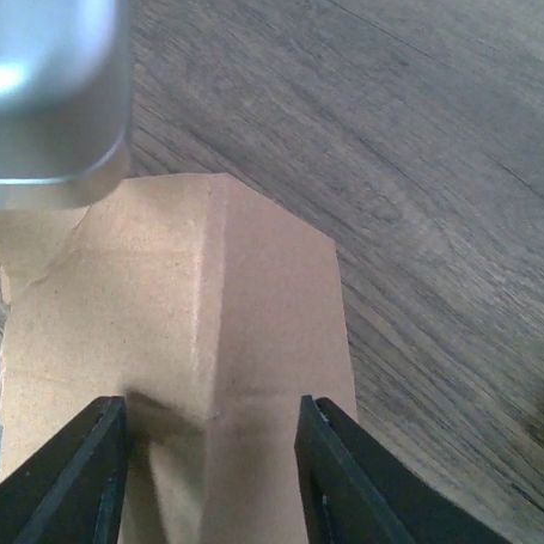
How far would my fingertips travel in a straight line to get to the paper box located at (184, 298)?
About 1.1 inches.
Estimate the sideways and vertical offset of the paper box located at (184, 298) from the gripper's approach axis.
0.2 inches left / 1.0 inches up.
